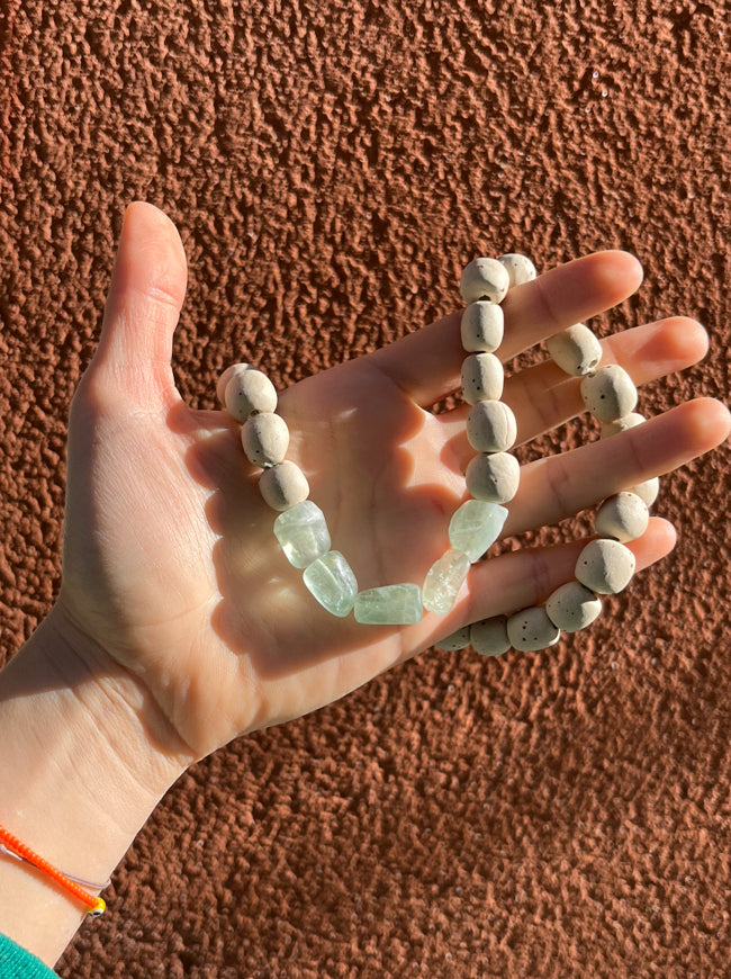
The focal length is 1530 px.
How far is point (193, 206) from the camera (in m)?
0.45
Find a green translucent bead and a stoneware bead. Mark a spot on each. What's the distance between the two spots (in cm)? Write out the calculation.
Green translucent bead: pixel (303, 533), depth ≈ 38.9 cm
Stoneware bead: pixel (608, 393), depth ≈ 39.9 cm
Gap in the image plane ≈ 8.7 cm
Depth gap = 39.9 - 38.9 = 1.0 cm
Distance = √(gap in the image plane² + depth gap²) = √(8.7² + 1.0²) = 8.8 cm
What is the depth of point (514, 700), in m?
0.45
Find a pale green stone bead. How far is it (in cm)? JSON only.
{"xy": [332, 583], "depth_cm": 39.1}
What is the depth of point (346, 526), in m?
0.41
